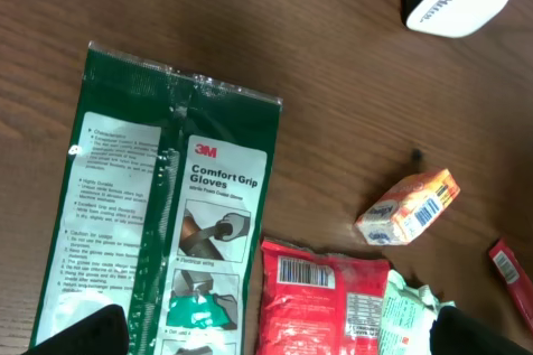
If I poke the green glove pack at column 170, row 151 on its right side, will it slide toward the centre of the photo?
a. no b. yes
a. no
Rebuilding this photo as paper cutout layers, should the red stick packet at column 522, row 290 be placed behind the green glove pack?
a. no b. yes
b. yes
Flicking between left and right images of a stereo camera here, which would appear to jump less: the green glove pack or the red stick packet at column 522, row 290?
a. the green glove pack b. the red stick packet
b. the red stick packet
Would light from a torch held at the green glove pack have to travel right or left across the picture to reach the red stick packet at column 522, row 290?
a. right b. left
a. right
